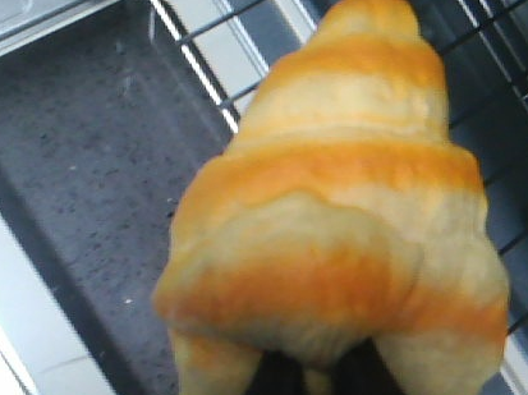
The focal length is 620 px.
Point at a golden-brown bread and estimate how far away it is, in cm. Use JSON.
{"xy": [330, 234], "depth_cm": 10.7}
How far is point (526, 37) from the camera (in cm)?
31.6
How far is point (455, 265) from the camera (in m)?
0.121
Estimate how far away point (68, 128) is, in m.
0.251
